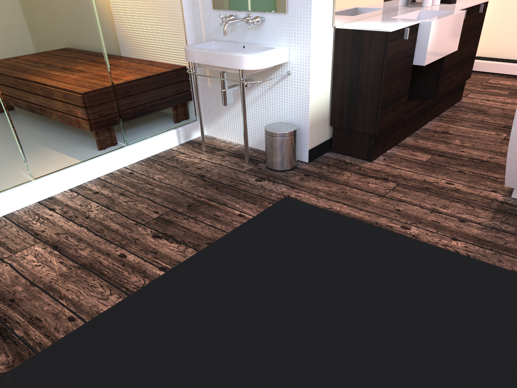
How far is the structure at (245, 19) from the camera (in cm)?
275.6
